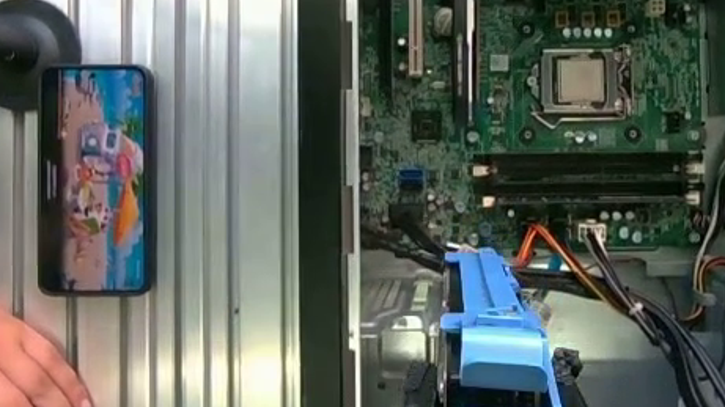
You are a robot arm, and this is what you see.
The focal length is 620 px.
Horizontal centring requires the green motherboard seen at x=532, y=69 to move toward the left.
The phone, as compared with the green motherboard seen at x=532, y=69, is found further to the left in the image.
